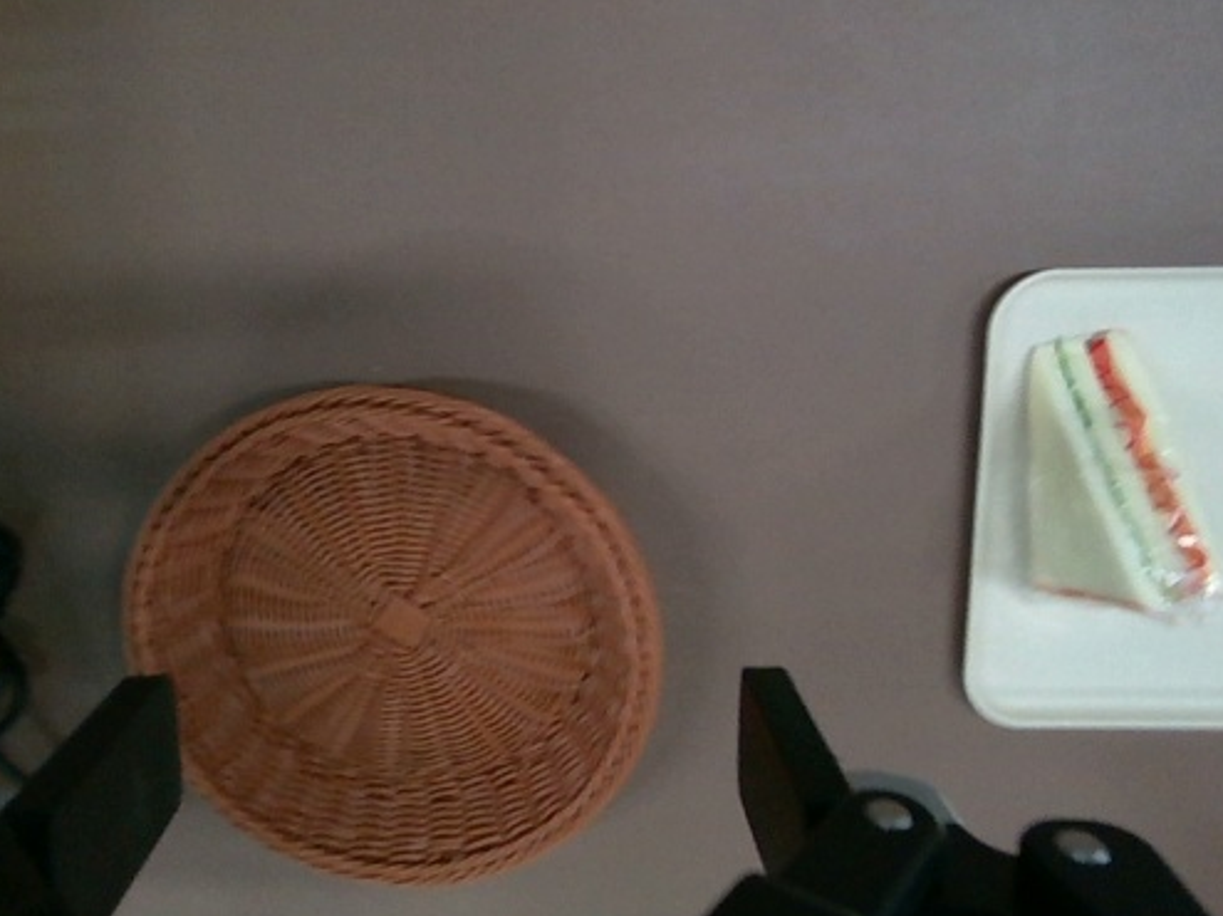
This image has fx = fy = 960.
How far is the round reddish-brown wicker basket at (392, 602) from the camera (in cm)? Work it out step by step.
True span: about 29.1 cm
Edge pixels: (285, 402), (512, 865)
Span in the image = sqrt((512 - 285)^2 + (865 - 402)^2) = 516 px
Depth = focal length * true span / span in the image = 960 * 29.1 / 516 = 54.1 cm
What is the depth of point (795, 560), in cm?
54.6
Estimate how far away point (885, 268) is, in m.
0.508
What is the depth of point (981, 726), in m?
0.562
